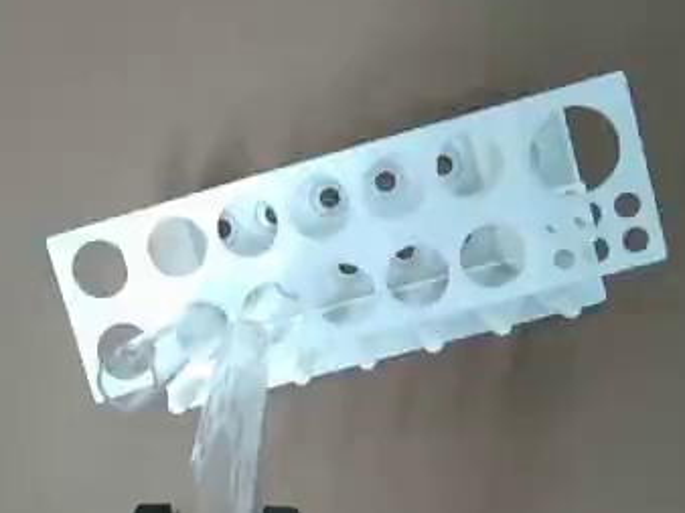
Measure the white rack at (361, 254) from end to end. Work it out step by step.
Physical size ~ 22.1 cm
Endpoints: (74, 341), (650, 177)
Apparent size = sqrt((650 - 74)**2 + (341 - 177)**2) = 599 px
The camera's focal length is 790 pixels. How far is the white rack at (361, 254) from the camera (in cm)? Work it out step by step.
Depth = focal length * physical size / apparent size = 790 * 22.1 / 599 = 29.1 cm
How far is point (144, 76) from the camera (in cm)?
38.5
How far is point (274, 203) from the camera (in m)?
0.292
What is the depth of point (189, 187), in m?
0.390
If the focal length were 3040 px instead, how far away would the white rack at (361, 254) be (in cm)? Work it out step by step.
Depth = focal length * physical size / apparent size = 3040 * 22.1 / 599 = 112.2 cm
